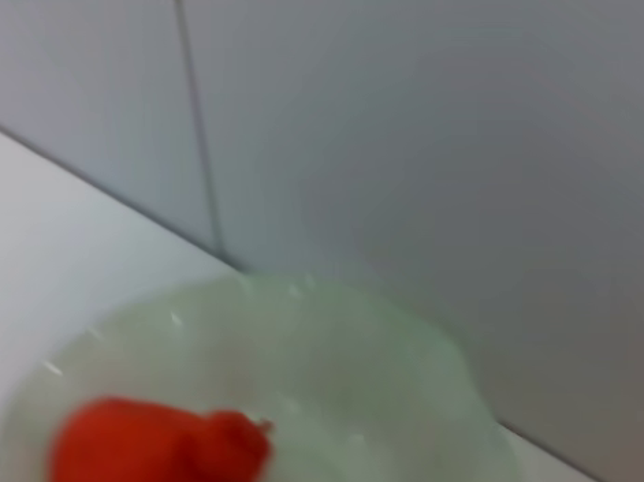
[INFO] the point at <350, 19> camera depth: 13.0 in
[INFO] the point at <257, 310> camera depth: 16.1 in
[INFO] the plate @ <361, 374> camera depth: 15.6 in
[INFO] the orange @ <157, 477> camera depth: 12.5 in
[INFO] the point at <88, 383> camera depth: 14.9 in
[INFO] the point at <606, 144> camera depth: 11.2 in
